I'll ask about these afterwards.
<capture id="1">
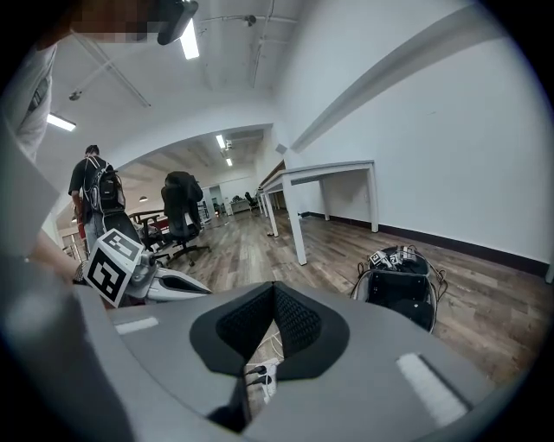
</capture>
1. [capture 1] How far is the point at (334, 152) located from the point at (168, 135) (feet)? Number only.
10.4
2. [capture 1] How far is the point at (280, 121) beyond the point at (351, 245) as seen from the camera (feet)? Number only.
4.3
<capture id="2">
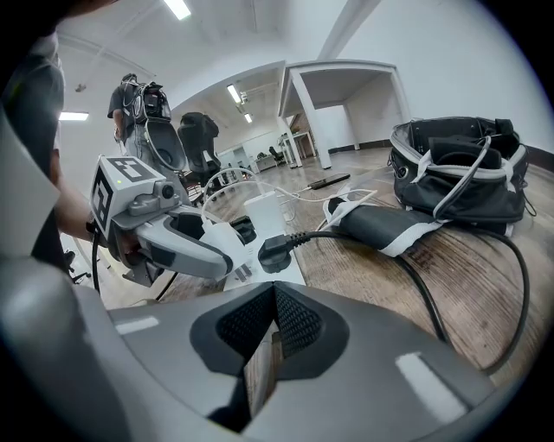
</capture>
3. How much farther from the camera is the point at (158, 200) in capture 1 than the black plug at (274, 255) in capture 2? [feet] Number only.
14.2
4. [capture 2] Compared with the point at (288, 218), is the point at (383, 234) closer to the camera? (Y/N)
Y
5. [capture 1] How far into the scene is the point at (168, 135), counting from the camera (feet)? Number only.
6.4
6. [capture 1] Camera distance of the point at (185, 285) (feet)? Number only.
0.6
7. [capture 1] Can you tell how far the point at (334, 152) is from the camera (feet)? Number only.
5.1
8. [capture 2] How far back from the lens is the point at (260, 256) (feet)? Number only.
0.4
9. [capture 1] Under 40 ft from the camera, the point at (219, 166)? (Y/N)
Y
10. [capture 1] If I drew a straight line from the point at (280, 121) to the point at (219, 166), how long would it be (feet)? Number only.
11.7
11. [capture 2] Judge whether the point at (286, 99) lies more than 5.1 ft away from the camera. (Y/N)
N
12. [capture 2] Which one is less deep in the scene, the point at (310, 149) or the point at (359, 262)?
point at (359, 262)
